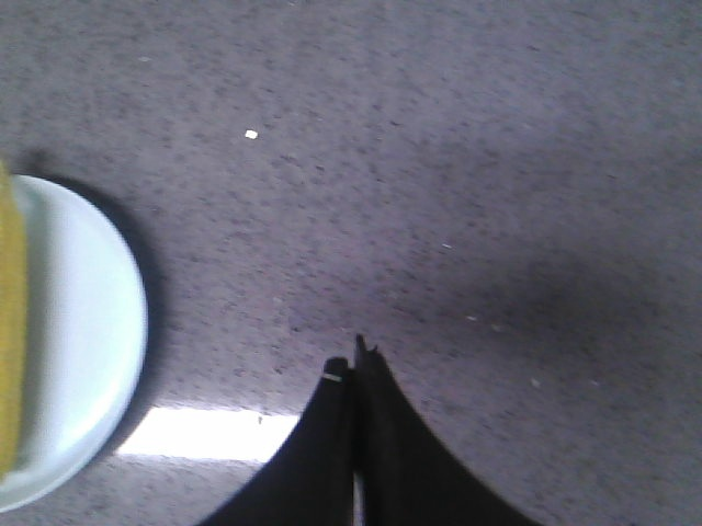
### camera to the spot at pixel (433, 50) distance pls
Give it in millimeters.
I'd say 320 millimeters.

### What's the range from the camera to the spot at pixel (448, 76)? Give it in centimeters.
It's 32 centimeters away.

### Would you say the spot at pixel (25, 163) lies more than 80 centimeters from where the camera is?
no

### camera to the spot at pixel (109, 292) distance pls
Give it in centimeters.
Looks like 30 centimeters.

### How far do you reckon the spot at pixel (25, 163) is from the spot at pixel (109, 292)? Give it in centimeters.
It's about 10 centimeters.

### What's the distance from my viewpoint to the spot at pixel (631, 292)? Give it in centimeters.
Around 29 centimeters.

